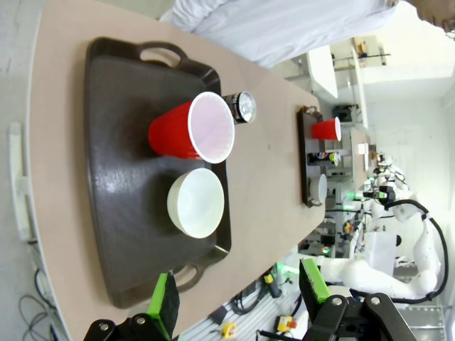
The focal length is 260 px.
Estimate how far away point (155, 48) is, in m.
0.414
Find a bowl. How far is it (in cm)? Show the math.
Position in the image: (196, 202)
Edges: (195, 169), (195, 237)
Size in pixels = 237 - 169 = 68 px
True size ≈ 11.1 cm
Depth = focal length * true size / size in pixels = 260 * 11.1 / 68 = 42.4 cm
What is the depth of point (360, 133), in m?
2.528
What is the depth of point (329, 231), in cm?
257.4
